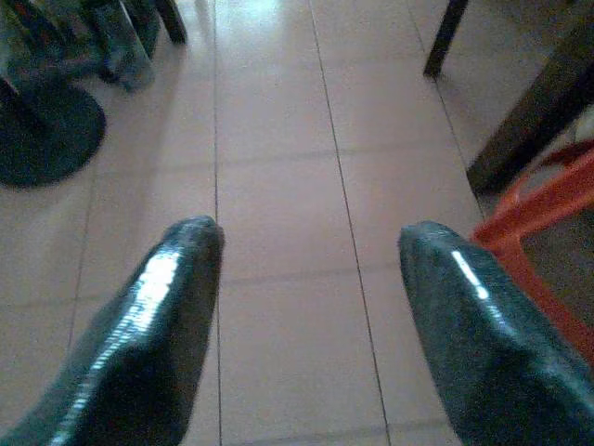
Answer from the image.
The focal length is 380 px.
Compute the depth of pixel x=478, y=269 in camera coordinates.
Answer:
6.9 centimetres
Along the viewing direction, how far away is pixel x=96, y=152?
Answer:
90.6 centimetres
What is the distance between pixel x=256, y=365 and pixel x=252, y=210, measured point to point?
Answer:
31.8 centimetres
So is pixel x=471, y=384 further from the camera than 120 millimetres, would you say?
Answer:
no
